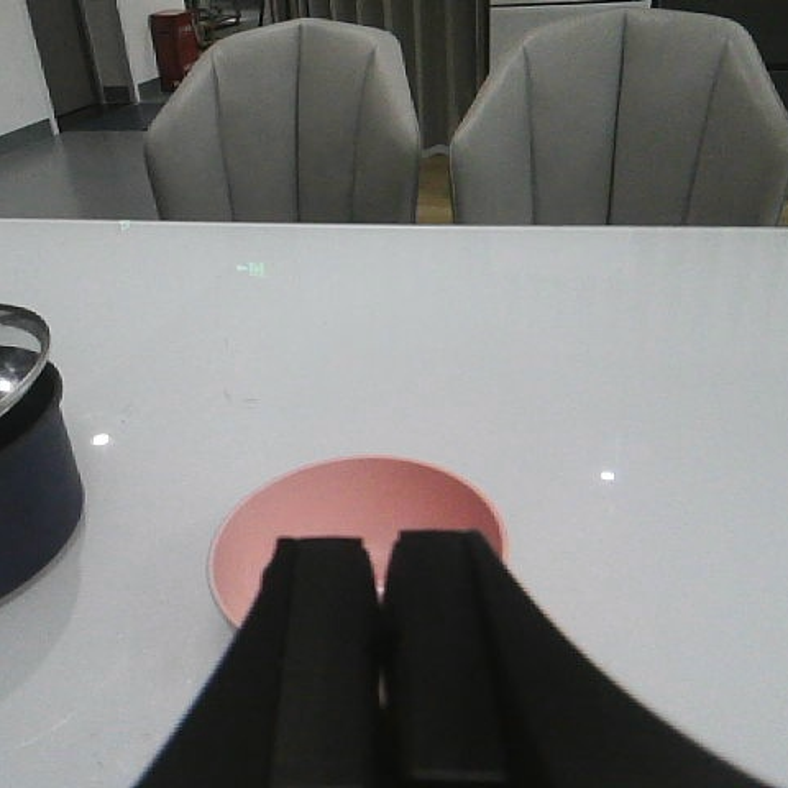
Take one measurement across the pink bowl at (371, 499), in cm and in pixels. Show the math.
Physical span: about 13.7 cm
Edges: (208, 560), (483, 496)
Span in pixels = sqrt((483 - 208)^2 + (560 - 496)^2) = 282 px
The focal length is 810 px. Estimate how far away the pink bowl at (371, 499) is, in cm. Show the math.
Depth = focal length * physical span / span in pixels = 810 * 13.7 / 282 = 39.4 cm
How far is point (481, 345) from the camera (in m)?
0.655
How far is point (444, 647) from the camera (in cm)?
9.2
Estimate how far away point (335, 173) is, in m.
1.360
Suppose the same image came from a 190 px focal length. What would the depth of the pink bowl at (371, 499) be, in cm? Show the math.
Depth = focal length * physical span / span in pixels = 190 * 13.7 / 282 = 9.2 cm
